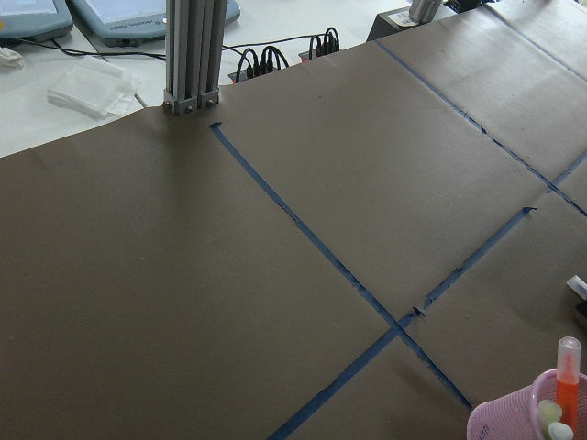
Prompt: I'd like the distance from the camera to the point at (x=237, y=198). Measure in inches.
Response: 19.9

Prompt: Please tell me the depth of the point at (x=426, y=112) as seen from the camera. Measure in inches.
Response: 27.5

Prompt: I'm trying to figure out how much farther back the point at (x=312, y=226) is than the point at (x=107, y=401). Any idea? Measure in inches.
Response: 6.1

